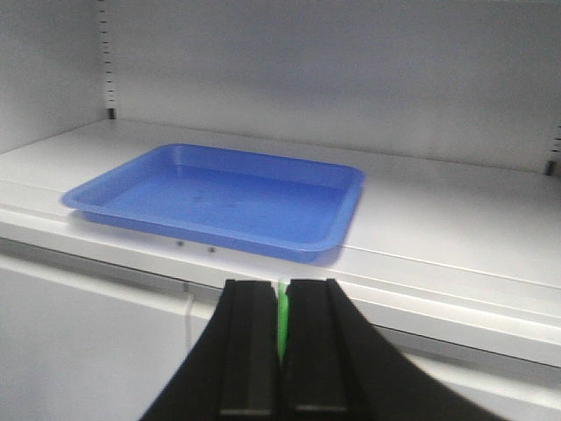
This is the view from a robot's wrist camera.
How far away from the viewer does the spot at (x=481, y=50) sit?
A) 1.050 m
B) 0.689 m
B
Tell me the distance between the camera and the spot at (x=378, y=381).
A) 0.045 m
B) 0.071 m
B
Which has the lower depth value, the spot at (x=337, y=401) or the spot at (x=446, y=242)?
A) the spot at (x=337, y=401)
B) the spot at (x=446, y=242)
A
